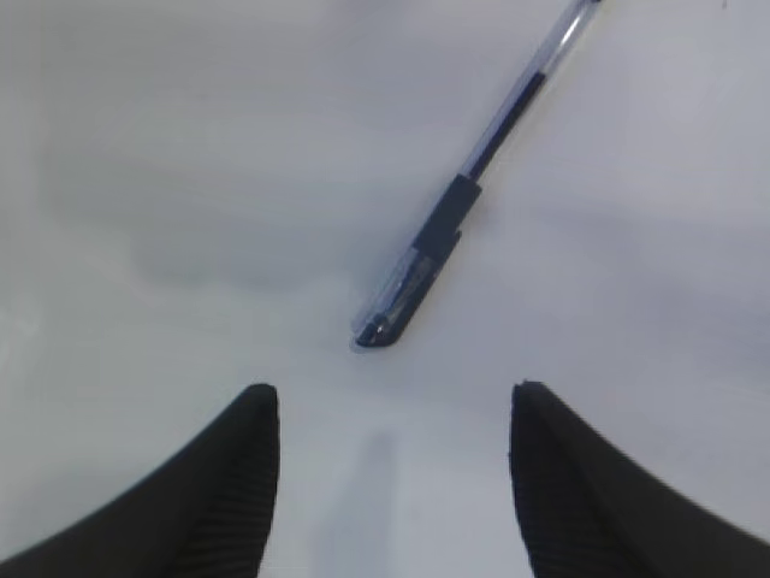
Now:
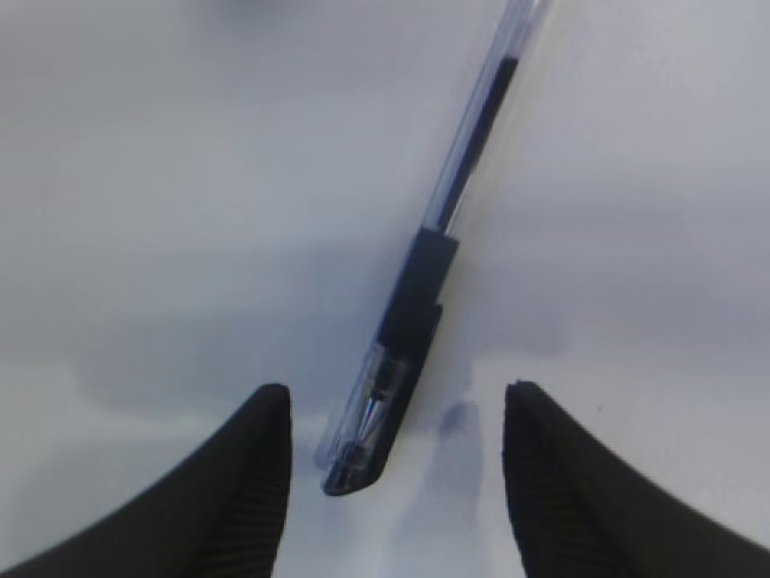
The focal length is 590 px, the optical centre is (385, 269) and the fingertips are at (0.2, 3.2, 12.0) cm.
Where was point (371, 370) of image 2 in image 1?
[405, 265]
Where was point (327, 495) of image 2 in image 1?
[357, 345]
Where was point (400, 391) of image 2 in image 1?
[422, 283]
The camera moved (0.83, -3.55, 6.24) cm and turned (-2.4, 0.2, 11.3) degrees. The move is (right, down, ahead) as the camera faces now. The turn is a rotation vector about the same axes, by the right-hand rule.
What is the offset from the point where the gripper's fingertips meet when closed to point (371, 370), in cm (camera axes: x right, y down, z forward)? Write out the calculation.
Same point in image 1: (405, 265)
Lens distortion: small
Corrected for the turn = (405, 265) rotated by (2.4, -0.2, -11.3) degrees = (399, 237)
Shift in y = 237 - 370 = -133 px
Pixels from centre = 237 - 269 = -32 px
Depth = (focal length · move down - pixels from centre · move ahead) / shift = (590 · (-3.55) - (-32) · 6.24) / (-133) = (-2094.5 - (-199.68)) / (-133) = -1894.82 / (-133) = 14.2 cm
Right of the camera = (x - centre x) · depth / focal length = (371 - 385) · 14.2 / 590 = -0.3 cm
Down from the camera = (y - centre y) · depth / focal length = (370 - 269) · 14.2 / 590 = 2.4 cm
Offset = (right, down, depth) - fingertips = (-0.3, 2.4, 14.2) - (0.2, 3.2, 12.0) = (-0.5, -0.8, 2.2) cm
Between the fingers? no
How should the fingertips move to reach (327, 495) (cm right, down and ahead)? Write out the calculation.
Same point in image 1: (357, 345)
Lens distortion: small
Corrected for the turn = (357, 345) rotated by (2.4, -0.2, -11.3) degrees = (368, 324)
Shift in y = 324 - 495 = -171 px
Pixels from centre = 324 - 269 = 55 px
Depth = (focal length · move down - pixels from centre · move ahead) / shift = (590 · (-3.55) - 55 · 6.24) / (-171) = (-2094.5 - 343.2) / (-171) = -2437.7 / (-171) = 14.3 cm
Right of the camera = (x - centre x) · depth / focal length = (327 - 385) · 14.3 / 590 = -1.4 cm
Down from the camera = (y - centre y) · depth / focal length = (495 - 269) · 14.3 / 590 = 5.5 cm
Offset = (right, down, depth) - fingertips = (-1.4, 5.5, 14.3) - (0.2, 3.2, 12.0) = (-1.6, 2.3, 2.3) cm
Between the fingers? no
